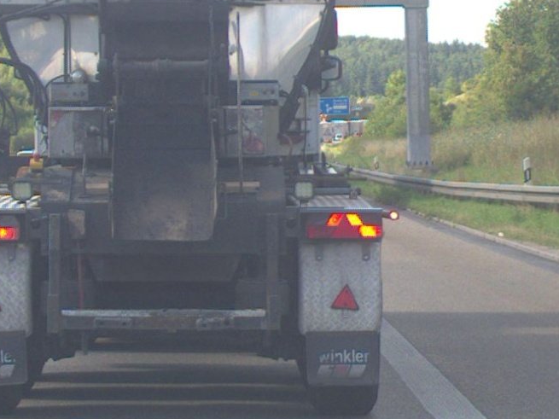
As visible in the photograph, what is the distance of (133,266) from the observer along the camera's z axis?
52.9 ft

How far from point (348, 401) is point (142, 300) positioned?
3133 mm

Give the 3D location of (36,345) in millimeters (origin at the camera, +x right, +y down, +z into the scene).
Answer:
(-1329, 734, 15948)

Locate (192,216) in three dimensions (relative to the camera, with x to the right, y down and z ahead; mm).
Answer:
(-476, 36, 15912)

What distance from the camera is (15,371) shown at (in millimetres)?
15969

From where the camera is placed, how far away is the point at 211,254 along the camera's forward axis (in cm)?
1600

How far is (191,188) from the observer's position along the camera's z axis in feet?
52.9

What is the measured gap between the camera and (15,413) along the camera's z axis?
16.3 meters

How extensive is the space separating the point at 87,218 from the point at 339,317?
1472mm

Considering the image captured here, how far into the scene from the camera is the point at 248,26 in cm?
1657

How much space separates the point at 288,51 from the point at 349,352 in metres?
1.82

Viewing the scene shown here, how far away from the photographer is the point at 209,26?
1654cm

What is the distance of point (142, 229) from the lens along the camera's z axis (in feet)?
52.4

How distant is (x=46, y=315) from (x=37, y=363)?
0.27 meters

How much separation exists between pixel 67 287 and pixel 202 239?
0.81 meters

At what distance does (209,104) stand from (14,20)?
1.23 m

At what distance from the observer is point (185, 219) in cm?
1598

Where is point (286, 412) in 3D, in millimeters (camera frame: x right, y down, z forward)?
(40, 1178, 17099)
